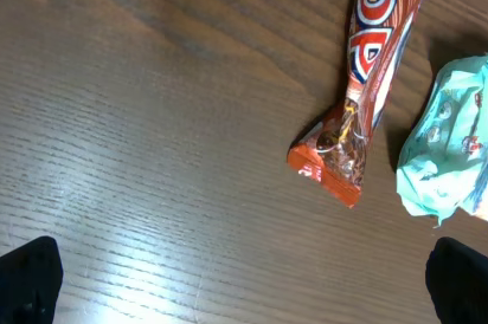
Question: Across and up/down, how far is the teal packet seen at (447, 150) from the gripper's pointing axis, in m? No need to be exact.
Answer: It's 0.13 metres to the right and 0.05 metres down.

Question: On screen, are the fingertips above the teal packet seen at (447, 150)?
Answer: No.

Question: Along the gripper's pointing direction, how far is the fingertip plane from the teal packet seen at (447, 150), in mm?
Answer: Around 142 millimetres to go.

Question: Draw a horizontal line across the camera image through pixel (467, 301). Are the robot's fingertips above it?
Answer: Yes.

